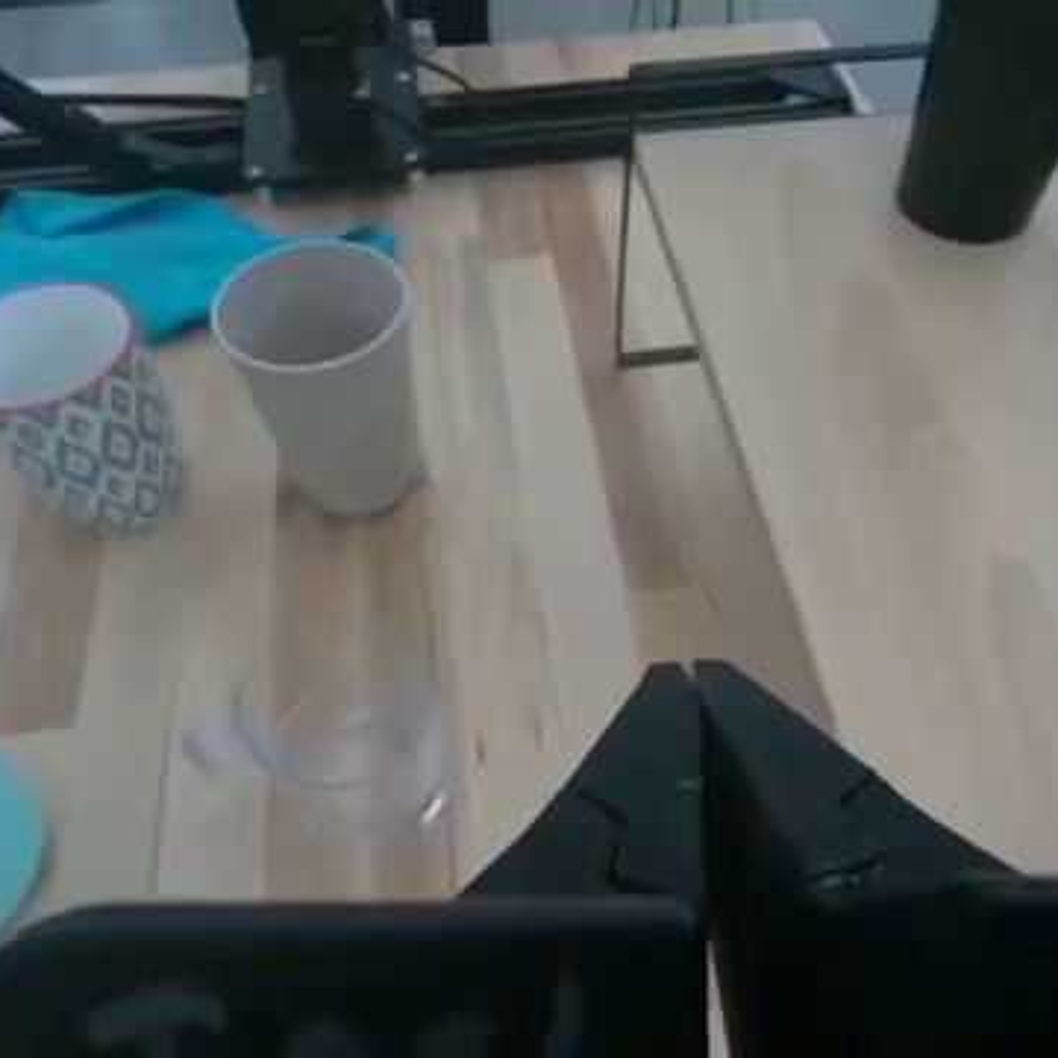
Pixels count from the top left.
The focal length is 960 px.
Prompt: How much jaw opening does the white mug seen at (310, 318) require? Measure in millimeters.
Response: Around 71mm

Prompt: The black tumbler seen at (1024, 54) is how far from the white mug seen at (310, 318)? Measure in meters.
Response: Around 0.324m

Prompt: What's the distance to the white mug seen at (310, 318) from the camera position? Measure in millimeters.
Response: Around 464mm

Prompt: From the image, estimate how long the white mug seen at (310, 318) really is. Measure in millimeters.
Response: Around 131mm

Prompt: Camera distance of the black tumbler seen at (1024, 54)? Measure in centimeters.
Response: Around 34.0cm

